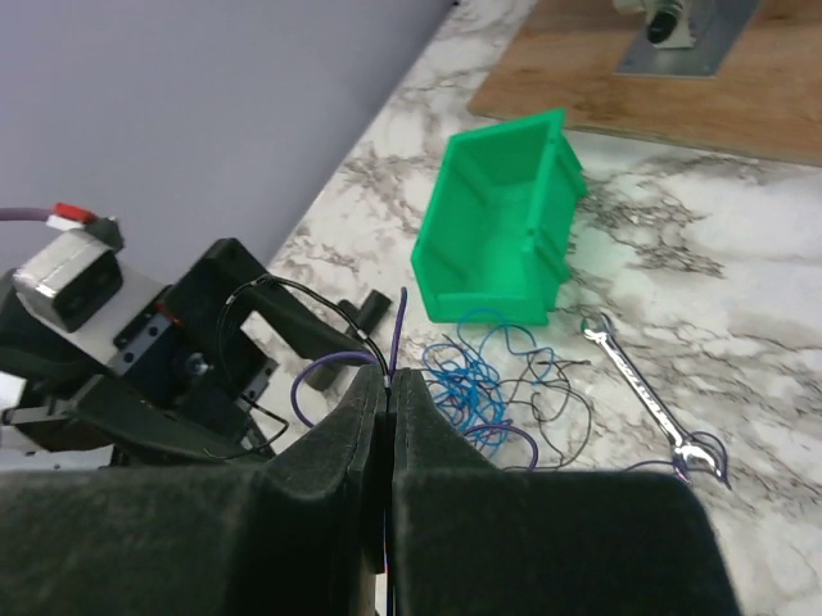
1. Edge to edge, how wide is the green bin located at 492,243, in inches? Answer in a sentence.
The true width of the green bin located at 492,243 is 5.1 inches.
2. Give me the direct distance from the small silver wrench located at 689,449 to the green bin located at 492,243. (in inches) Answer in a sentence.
The distance from the small silver wrench located at 689,449 to the green bin located at 492,243 is 10.3 inches.
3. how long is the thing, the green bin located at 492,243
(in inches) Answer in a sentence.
The true length of the green bin located at 492,243, not its pixel size, is 7.3 inches.
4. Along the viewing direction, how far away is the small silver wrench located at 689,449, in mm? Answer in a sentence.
Measured from the camera, the small silver wrench located at 689,449 is 331 millimetres away.
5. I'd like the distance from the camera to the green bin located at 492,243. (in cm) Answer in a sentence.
In camera coordinates, the green bin located at 492,243 has a depth of 51.2 centimetres.
